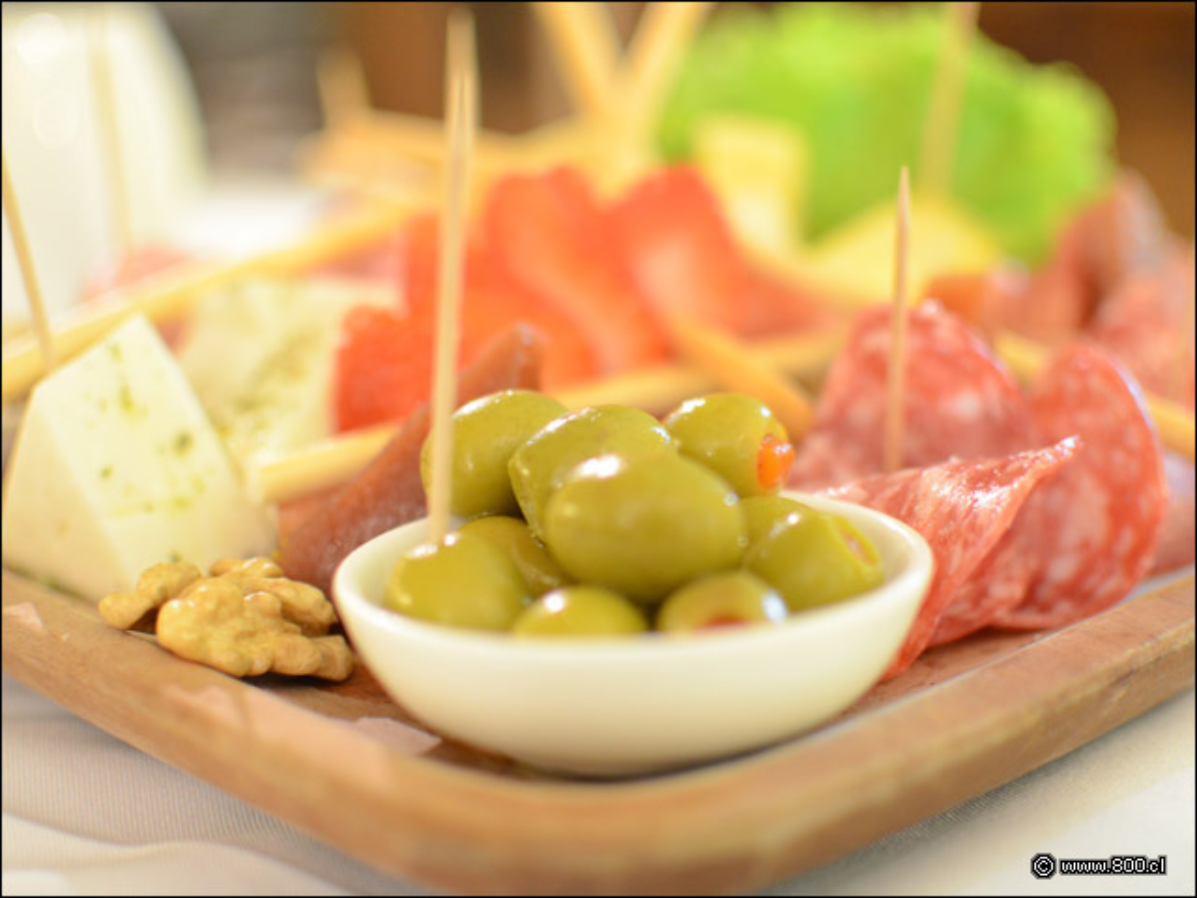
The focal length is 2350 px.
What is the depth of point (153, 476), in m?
0.354
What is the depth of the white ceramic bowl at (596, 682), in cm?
27.7
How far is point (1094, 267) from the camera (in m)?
0.505
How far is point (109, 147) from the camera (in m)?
0.445
